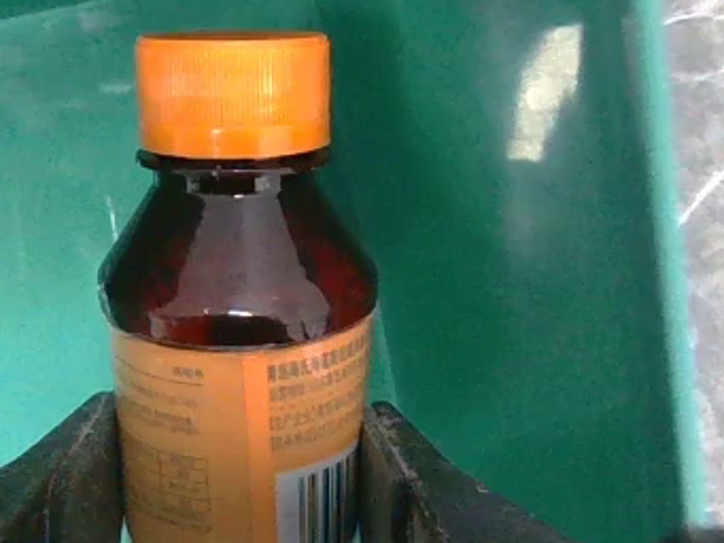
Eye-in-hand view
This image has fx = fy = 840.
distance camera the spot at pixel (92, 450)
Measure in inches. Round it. 5
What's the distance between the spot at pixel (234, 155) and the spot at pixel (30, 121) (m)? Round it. 0.11
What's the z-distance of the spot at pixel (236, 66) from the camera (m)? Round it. 0.11
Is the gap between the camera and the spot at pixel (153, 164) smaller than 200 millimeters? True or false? true
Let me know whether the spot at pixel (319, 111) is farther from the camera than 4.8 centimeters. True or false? true
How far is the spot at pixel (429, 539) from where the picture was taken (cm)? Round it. 8
